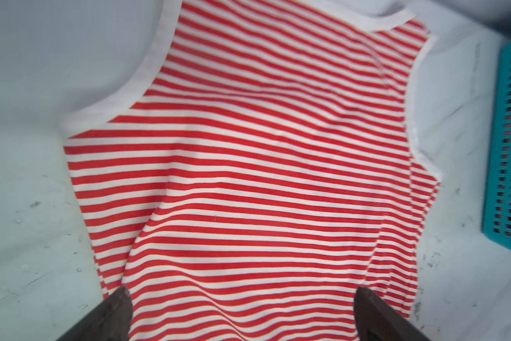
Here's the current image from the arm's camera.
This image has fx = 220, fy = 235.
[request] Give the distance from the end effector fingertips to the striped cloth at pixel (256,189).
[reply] It measures 11.5 centimetres.
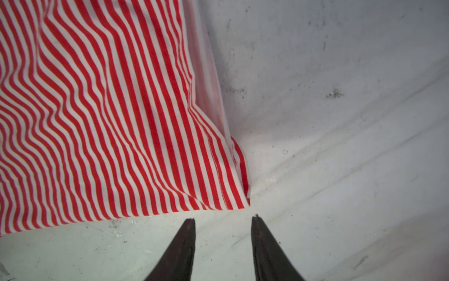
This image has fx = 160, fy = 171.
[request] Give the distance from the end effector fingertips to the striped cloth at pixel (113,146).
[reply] It measures 12.5 centimetres.
